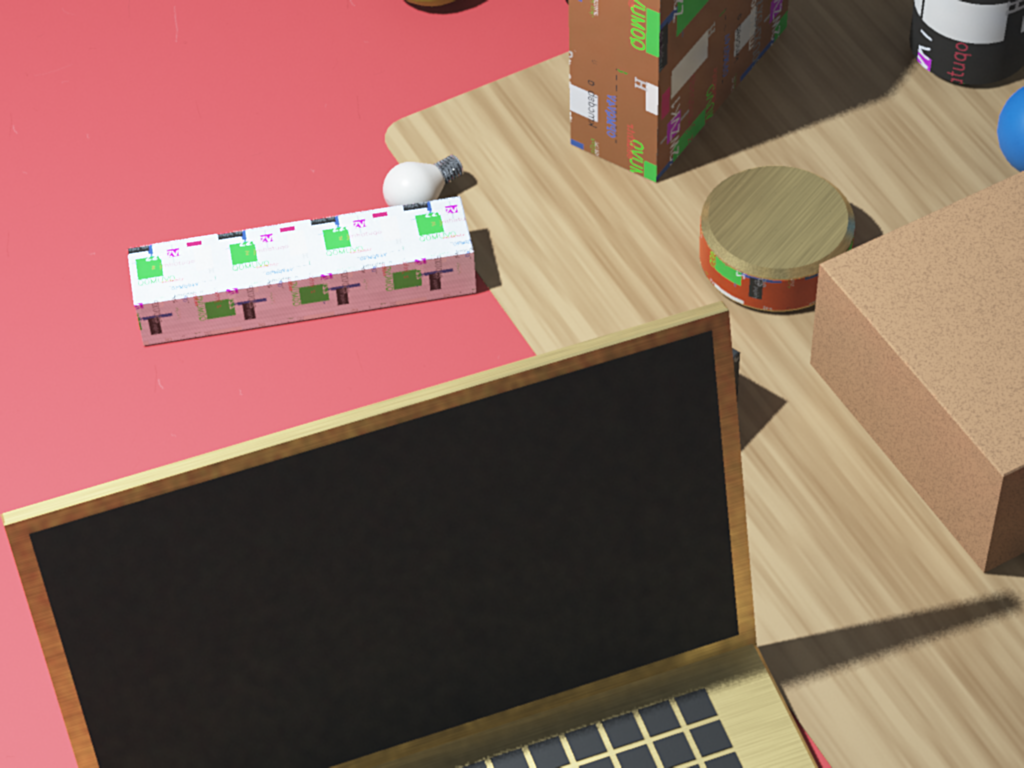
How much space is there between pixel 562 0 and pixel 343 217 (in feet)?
0.81

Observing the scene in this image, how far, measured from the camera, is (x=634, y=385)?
115.2cm

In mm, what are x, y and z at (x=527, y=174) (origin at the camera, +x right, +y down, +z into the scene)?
(9, -121, 1486)

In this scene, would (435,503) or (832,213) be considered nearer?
(435,503)

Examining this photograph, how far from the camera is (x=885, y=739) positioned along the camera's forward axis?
48.93 inches

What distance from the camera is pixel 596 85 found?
144.8 centimetres

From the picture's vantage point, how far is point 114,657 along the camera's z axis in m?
1.14

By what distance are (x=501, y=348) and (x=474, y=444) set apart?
0.27m

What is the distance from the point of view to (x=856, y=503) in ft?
4.37

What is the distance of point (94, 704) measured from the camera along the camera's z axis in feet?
3.78

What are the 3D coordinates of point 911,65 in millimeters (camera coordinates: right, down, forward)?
(239, -190, 1533)

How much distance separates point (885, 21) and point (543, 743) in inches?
21.74

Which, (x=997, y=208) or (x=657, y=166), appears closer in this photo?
(x=997, y=208)

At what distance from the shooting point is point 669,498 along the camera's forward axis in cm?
119.5

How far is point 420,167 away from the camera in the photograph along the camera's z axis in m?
1.45

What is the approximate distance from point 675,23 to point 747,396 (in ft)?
0.68

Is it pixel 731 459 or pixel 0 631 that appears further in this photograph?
pixel 0 631
